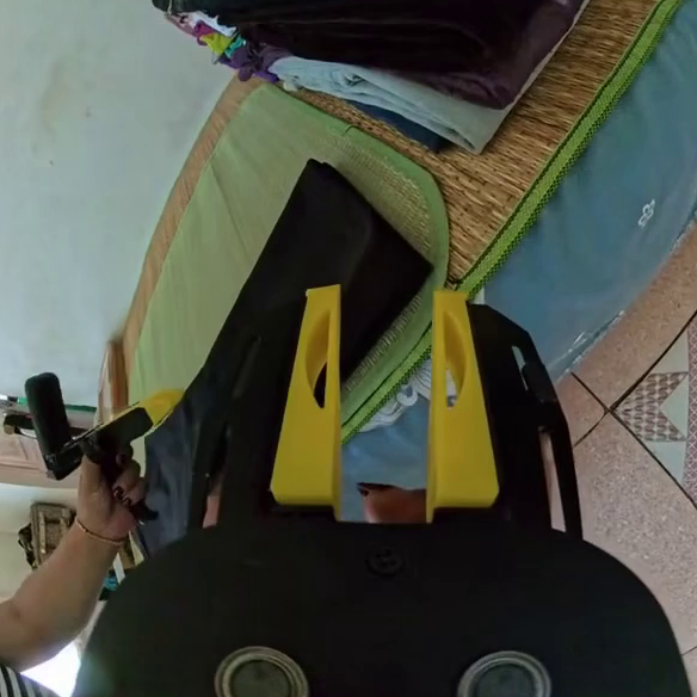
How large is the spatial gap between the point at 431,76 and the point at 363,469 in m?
0.354

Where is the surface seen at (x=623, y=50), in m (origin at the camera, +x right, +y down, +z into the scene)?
(0.196, -0.209, 0.122)

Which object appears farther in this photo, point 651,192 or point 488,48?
point 651,192

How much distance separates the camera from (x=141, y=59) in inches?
25.50

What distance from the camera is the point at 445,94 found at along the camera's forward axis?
19.3cm

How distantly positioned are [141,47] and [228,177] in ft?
2.013

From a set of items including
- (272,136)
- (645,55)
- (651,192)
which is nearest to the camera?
(645,55)

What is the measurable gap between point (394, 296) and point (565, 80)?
0.722ft

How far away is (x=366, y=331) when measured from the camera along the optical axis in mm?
275

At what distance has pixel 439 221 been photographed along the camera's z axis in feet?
0.790

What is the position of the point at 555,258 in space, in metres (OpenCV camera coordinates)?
(0.148, -0.061, 0.204)

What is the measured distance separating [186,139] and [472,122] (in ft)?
3.610

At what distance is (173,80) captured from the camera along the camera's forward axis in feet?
2.455

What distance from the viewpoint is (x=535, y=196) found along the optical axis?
0.602 feet

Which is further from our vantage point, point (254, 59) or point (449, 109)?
point (254, 59)

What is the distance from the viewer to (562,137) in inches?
6.57

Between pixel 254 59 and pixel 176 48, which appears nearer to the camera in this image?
pixel 254 59

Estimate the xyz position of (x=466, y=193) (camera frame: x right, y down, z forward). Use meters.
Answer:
(0.089, -0.117, 0.227)

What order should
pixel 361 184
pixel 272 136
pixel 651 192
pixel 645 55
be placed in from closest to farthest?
pixel 645 55, pixel 651 192, pixel 361 184, pixel 272 136

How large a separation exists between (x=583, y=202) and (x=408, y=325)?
0.160 m

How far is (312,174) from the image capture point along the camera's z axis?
1.098 feet

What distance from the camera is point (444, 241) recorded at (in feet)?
0.773

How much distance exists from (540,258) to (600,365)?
0.620 metres
